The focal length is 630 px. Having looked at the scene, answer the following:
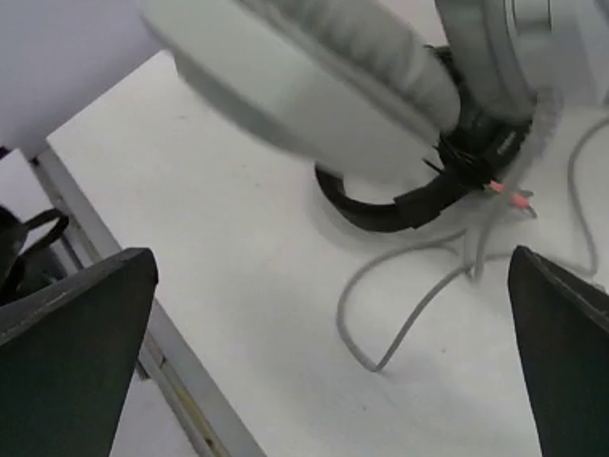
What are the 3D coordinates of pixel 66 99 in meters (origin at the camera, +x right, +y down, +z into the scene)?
(-0.304, -0.166, 0.818)

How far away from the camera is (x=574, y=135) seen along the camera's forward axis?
0.481 meters

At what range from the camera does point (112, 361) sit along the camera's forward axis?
0.132 metres

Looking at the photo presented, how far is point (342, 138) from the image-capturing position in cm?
16.9

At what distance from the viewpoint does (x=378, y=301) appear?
18.37 inches

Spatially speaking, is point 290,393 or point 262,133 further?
point 290,393

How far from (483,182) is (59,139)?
0.551 meters

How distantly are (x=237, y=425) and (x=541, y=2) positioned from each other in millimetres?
373

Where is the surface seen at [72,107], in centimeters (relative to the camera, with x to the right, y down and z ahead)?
(-29.9, -15.7, 82.8)

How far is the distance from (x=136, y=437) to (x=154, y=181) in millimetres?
270

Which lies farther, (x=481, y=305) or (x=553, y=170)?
(x=553, y=170)

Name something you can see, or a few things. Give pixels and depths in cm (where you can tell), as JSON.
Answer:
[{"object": "cable", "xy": [440, 286]}, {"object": "ear cups", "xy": [309, 40], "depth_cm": 15.8}]

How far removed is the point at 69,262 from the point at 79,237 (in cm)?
3.6

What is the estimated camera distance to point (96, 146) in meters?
0.742

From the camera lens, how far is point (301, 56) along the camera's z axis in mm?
156

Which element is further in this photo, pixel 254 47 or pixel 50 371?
pixel 254 47

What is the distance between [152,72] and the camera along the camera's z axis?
791 millimetres

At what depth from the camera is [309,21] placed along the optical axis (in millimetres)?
157
